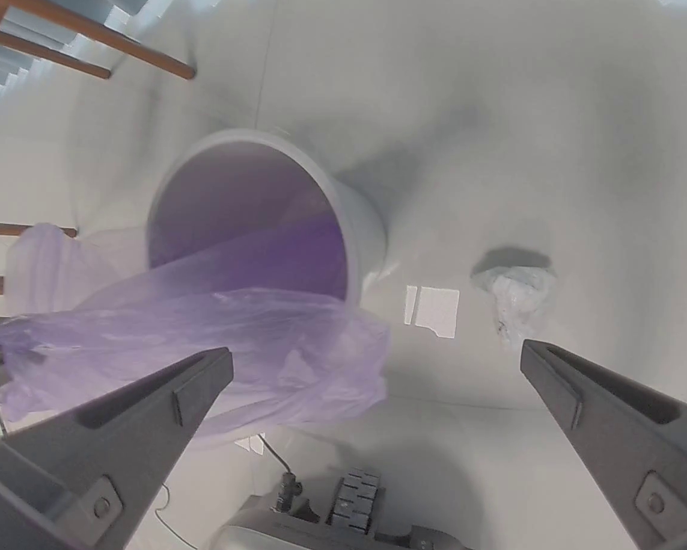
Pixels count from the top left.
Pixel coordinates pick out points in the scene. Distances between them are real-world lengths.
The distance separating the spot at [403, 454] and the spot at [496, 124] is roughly 551 millimetres.
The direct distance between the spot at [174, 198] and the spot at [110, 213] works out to 544 millimetres.
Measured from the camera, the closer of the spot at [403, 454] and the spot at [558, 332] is the spot at [558, 332].
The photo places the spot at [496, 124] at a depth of 364 millimetres.
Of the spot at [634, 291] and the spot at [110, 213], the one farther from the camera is the spot at [110, 213].
